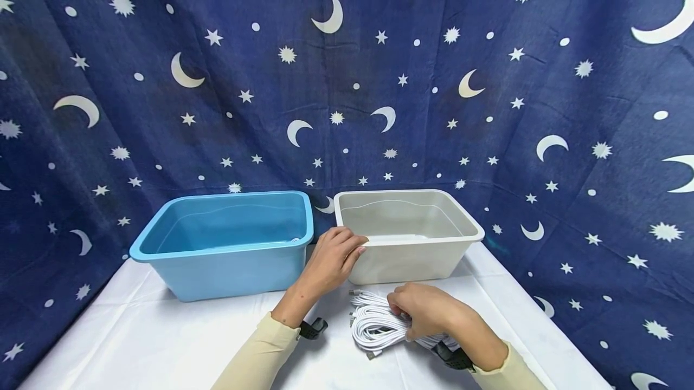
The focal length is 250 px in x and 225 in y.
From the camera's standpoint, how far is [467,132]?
65.7 cm

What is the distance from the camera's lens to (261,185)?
0.66 meters

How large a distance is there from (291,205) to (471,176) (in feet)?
1.71

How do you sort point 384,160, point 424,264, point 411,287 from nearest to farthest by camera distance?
point 411,287, point 424,264, point 384,160

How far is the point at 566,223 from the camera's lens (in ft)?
1.85

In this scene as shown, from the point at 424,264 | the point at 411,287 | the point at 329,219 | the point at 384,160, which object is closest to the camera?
the point at 411,287

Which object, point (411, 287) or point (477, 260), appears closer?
point (411, 287)

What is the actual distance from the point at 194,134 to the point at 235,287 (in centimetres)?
38.9

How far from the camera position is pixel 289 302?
42.5 centimetres

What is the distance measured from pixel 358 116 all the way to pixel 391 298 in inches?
17.52

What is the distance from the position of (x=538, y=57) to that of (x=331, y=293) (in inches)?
28.58

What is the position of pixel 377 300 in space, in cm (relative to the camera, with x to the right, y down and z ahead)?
(7.1, 25.4, 54.7)

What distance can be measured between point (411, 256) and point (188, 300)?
0.53 m

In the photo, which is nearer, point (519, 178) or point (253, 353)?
point (253, 353)

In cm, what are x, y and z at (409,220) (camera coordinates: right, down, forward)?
(19.0, 8.2, 74.3)

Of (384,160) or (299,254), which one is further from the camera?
(384,160)

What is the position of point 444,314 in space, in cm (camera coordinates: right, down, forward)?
(14.8, 19.8, 37.8)

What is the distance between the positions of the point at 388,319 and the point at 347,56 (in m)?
0.59

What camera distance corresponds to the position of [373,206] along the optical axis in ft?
2.34

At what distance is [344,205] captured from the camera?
2.331 feet

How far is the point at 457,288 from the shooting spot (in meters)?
0.63

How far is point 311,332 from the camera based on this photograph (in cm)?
43.5

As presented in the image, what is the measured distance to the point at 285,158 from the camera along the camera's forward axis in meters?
0.61
